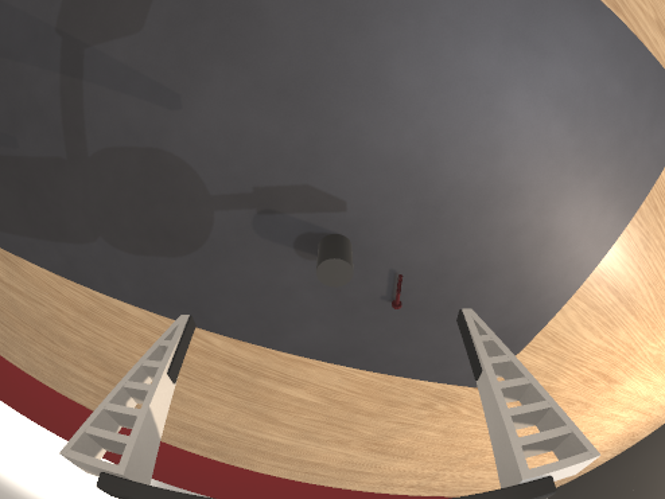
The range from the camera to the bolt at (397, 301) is 23.1 cm.
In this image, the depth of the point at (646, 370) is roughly 33.8 cm.
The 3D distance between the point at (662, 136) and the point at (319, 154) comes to 23.7 cm.
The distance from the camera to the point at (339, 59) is 14.8 cm.
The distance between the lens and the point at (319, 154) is 17.7 cm.
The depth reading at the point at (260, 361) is 28.7 cm.
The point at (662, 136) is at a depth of 15.3 cm.
